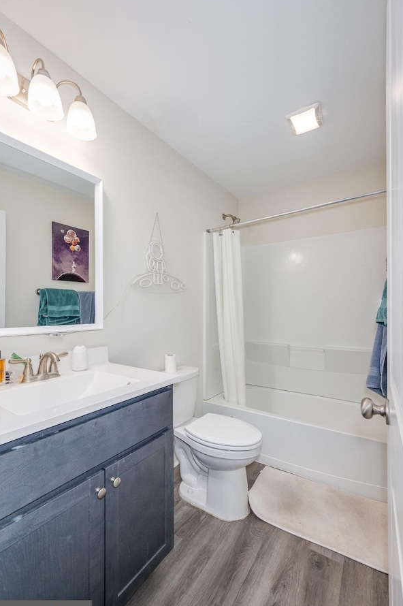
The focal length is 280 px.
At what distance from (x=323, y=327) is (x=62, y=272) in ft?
7.33

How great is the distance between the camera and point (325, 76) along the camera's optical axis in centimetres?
153

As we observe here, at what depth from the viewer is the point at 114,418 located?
1003mm

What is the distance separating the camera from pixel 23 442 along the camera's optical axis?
0.75 metres

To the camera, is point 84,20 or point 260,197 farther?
point 260,197

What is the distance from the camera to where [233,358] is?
2.43 metres

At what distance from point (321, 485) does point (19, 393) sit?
196 centimetres

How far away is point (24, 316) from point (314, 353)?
2368 millimetres

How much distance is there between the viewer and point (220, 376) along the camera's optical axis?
2714 mm

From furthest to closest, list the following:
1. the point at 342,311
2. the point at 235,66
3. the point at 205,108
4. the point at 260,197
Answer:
the point at 260,197 > the point at 342,311 > the point at 205,108 > the point at 235,66

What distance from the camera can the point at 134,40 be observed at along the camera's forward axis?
53.1 inches

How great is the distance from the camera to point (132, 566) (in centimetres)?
106

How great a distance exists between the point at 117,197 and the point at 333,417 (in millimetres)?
2423

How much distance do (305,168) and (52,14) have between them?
2.02 metres

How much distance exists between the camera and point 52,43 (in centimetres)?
135

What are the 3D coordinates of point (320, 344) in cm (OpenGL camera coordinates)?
(113, -39, -262)

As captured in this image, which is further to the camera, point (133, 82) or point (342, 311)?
point (342, 311)

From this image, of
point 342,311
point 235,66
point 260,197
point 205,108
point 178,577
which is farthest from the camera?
point 260,197

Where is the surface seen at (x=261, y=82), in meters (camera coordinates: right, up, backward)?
(0.33, 1.23, -1.57)

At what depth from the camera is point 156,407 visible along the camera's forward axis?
1193mm

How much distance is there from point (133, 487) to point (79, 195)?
1.41 metres

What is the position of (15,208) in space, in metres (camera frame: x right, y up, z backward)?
(-0.82, 0.42, -1.25)

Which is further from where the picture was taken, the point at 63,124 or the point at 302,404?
the point at 302,404
